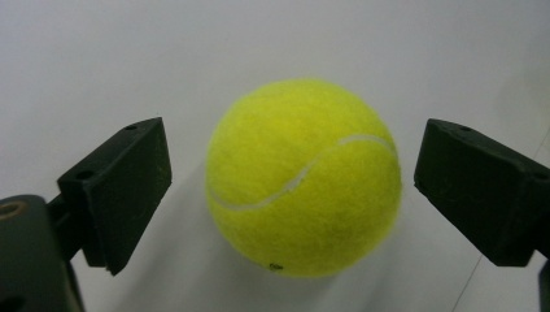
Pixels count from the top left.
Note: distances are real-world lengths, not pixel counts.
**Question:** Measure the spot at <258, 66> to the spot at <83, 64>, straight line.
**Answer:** It comes to 8.4 cm.

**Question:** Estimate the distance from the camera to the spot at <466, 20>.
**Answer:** Maybe 17.4 cm.

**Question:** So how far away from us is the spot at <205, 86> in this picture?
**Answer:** Maybe 13.8 cm.

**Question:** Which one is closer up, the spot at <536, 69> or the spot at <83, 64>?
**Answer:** The spot at <83, 64> is nearer the lens.

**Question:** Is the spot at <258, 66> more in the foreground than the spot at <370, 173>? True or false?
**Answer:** False

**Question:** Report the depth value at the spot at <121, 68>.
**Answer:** Looks like 13.6 cm.

